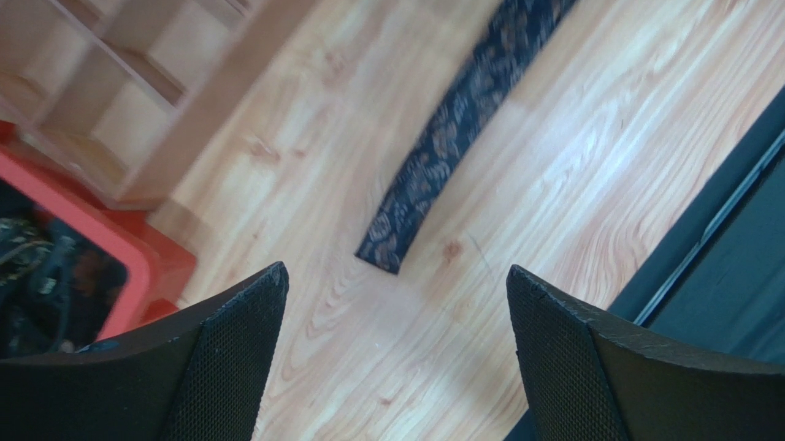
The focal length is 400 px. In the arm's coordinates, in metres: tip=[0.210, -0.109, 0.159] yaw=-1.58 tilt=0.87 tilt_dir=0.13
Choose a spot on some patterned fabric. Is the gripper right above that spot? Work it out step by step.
Patterned fabric: at (524, 20)
Where the gripper would land: (432, 245)
Offset right in the picture ≈ 0.066 m
Offset up in the picture ≈ 0.163 m
Picture right, in the arm's axes = (cos(yaw), sin(yaw)) = (cos(-1.58), sin(-1.58)) = (-0.009, -1.000)
Picture up, in the arm's axes = (-sin(yaw), cos(yaw)) = (1.000, -0.009)
Move = offset right × picture right + offset up × picture up = 0.066 × (-0.009, -1.000) + 0.163 × (1.000, -0.009) = (0.162, -0.067) m
Target = tip + move = (0.210, -0.109) + (0.162, -0.067) = (0.372, -0.176) m
Distance to move = √(0.162² + (-0.067)²) = 0.175 m
Lined up (within 0.02 m)? 0.175 ≥ 0.02, so no
